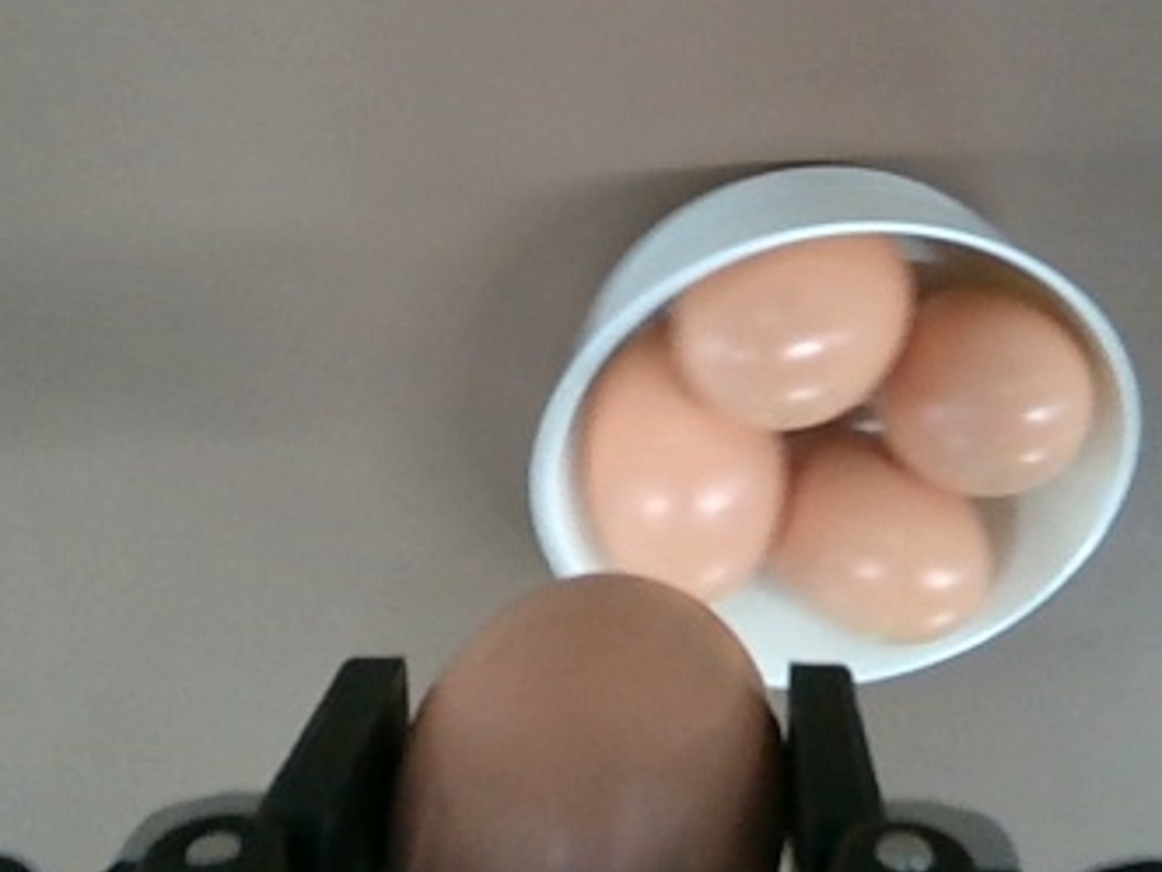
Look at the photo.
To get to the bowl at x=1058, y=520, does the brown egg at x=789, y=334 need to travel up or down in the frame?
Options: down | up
down
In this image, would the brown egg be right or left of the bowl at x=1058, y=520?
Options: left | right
left
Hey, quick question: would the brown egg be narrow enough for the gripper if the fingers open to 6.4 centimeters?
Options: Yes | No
Yes
